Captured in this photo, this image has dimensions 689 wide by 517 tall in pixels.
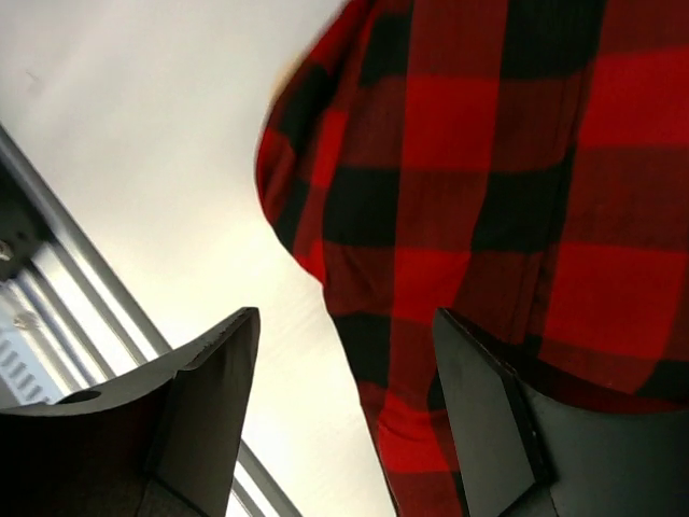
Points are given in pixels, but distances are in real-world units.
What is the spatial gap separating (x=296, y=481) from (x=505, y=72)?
0.839ft

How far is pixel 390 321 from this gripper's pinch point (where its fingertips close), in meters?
0.063

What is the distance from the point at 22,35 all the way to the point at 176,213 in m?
0.175

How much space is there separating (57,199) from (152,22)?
0.140 metres

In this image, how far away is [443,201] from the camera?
0.189m

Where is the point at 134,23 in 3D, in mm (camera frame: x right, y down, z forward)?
(-139, -155, 269)

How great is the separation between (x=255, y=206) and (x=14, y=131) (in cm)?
20.0

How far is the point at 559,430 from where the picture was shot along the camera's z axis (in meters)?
0.062

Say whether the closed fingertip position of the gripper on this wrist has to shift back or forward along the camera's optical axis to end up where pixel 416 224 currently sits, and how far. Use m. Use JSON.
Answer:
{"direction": "forward", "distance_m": 0.046}

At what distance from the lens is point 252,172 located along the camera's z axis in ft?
0.838

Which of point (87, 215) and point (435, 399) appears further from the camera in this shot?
point (87, 215)

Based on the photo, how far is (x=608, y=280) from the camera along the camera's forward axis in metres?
0.159

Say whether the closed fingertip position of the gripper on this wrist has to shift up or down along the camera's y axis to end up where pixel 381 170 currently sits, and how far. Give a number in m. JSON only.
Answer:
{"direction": "up", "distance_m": 0.062}

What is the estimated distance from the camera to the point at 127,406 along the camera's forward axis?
0.221 feet

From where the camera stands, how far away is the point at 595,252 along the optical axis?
0.528 feet

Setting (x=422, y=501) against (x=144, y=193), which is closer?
(x=422, y=501)

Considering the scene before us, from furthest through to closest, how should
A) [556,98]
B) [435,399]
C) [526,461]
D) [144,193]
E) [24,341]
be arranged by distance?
[24,341] > [144,193] > [435,399] > [556,98] > [526,461]

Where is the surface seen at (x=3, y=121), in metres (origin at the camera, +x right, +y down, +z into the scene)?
(-0.251, -0.103, 0.304)

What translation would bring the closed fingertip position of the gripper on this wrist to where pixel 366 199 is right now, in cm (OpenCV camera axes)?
(1.0, -5.0, 5.2)

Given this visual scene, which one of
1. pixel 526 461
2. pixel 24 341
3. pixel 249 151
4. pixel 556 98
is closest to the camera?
pixel 526 461

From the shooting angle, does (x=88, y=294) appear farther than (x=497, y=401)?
Yes

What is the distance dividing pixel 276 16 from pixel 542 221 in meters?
0.189

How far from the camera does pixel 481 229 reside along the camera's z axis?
185mm

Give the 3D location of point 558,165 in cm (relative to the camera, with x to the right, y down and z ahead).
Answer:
(8.6, -4.0, 17.2)

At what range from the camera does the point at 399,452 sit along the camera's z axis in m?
0.215

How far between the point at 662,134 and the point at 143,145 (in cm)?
27.9

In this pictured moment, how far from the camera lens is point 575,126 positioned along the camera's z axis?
169mm
